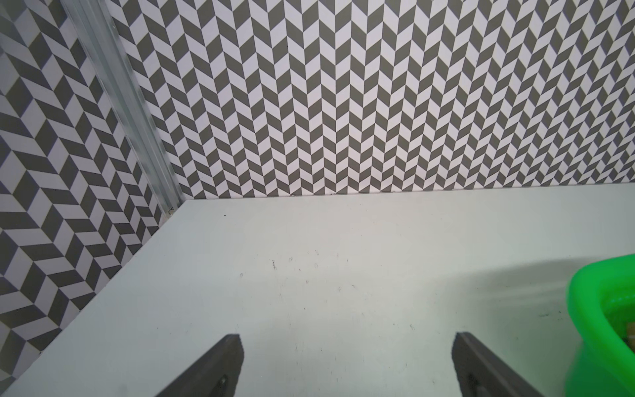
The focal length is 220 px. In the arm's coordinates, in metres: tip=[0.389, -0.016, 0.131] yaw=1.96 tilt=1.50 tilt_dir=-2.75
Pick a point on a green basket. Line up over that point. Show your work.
Green basket: pixel (592, 317)
Where the gripper would land: below the image
Gap right in the image ~ 0.170 m
Gap up in the image ~ 0.032 m
Image right, in the arm's axes = (cos(yaw), sin(yaw)) = (cos(1.96), sin(1.96)) = (-0.379, 0.925)
Image up, in the arm's axes = (-sin(yaw), cos(yaw)) = (-0.925, -0.379)
Move = gap right * image right + gap up * image up = 0.170 * (-0.379, 0.925) + 0.032 * (-0.925, -0.379) = (-0.094, 0.145) m
New position = tip + move = (0.389, -0.016) + (-0.094, 0.145) = (0.295, 0.129) m
Distance to move = sqrt((-0.094)**2 + 0.145**2) = 0.173 m
Lined up before moving (within 0.02 m)? 0.173 >= 0.02, so no
